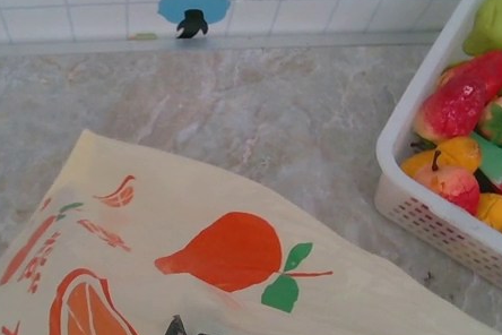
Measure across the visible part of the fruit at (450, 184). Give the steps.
Physical span ~ 2.9 cm
Edge pixels: (443, 196), (461, 167)
Span in pixels = sqrt((461 - 443)**2 + (196 - 167)**2) = 34 px
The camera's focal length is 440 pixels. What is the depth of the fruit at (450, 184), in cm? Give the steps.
Depth = focal length * physical span / span in pixels = 440 * 2.9 / 34 = 37.5 cm
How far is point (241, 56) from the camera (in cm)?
55.6
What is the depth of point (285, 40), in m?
0.594
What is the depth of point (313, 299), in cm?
18.6
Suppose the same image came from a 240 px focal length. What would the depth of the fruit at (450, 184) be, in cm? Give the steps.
Depth = focal length * physical span / span in pixels = 240 * 2.9 / 34 = 20.5 cm
